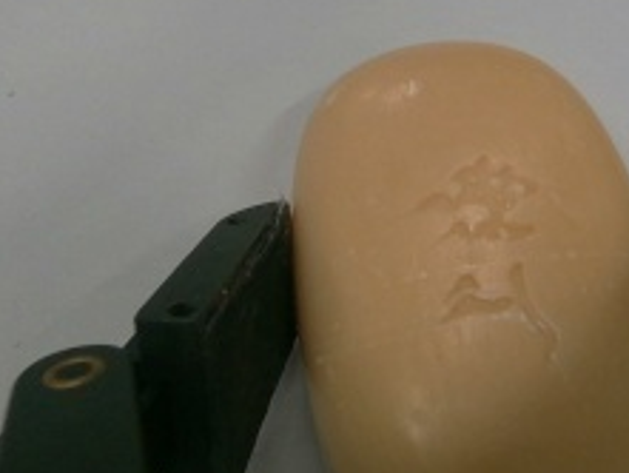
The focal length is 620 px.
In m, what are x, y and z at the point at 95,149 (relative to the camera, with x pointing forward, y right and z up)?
(0.129, -0.042, 0.017)

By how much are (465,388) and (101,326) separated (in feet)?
0.228

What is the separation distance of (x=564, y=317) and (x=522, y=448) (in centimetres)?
1.7

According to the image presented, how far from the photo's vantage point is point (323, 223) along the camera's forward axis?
8.8 cm

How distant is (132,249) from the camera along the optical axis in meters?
0.120

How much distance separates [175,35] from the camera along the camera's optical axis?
13.8 centimetres

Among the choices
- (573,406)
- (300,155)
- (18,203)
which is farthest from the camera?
(18,203)

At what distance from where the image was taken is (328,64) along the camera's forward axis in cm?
13.2

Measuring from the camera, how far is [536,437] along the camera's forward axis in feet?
0.228

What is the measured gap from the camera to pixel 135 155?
0.128 m

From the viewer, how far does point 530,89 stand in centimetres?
9.0

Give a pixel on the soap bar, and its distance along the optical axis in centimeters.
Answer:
[490, 294], 7.5 centimeters

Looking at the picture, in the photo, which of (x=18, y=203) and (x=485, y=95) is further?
(x=18, y=203)

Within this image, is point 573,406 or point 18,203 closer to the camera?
point 573,406

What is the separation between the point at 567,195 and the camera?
81mm

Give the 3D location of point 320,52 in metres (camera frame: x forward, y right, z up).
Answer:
(0.133, 0.002, 0.040)

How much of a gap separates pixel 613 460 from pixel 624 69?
9.1 cm

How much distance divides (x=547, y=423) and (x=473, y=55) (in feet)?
0.186
